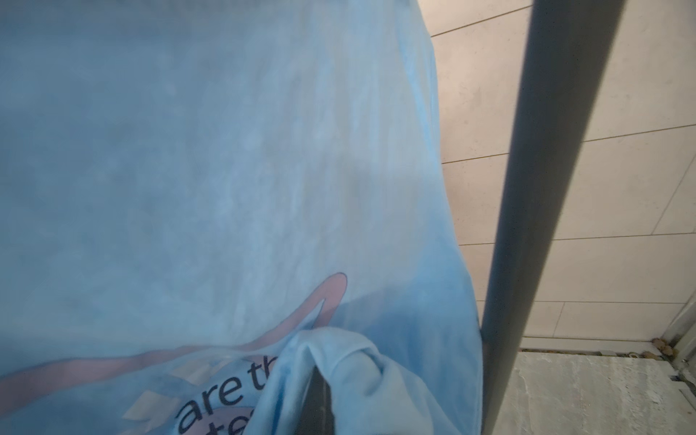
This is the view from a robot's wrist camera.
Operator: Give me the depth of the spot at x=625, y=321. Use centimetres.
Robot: I'd estimate 39.3 cm.
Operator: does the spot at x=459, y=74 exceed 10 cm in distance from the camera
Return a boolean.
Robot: true
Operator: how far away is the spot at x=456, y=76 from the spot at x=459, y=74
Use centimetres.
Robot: The distance is about 0.3 cm.
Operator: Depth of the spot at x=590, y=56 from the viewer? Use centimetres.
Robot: It's about 6.4 cm away.
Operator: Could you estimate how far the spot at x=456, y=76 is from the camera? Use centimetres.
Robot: The spot at x=456, y=76 sits about 27.4 cm away.
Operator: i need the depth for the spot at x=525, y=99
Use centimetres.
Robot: Estimated at 7.6 cm.
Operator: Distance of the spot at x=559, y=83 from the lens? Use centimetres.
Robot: Somewhere near 6.8 cm.
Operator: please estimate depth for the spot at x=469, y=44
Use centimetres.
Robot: About 25.8 cm from the camera.
